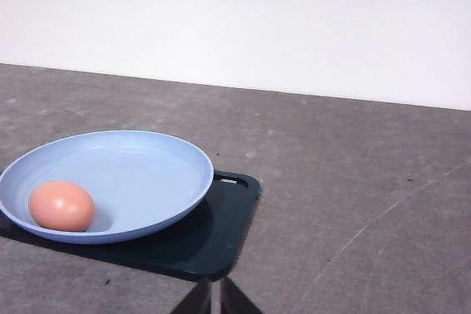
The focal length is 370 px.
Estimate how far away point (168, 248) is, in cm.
31.5
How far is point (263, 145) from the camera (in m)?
0.503
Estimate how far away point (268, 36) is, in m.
0.665
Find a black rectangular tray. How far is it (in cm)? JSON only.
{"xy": [198, 247], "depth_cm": 31.7}
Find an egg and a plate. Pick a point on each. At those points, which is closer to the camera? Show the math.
Egg: pixel (60, 205), depth: about 29.6 cm
Plate: pixel (144, 179), depth: about 39.7 cm
Comparison: 29.6 < 39.7
Closer: egg
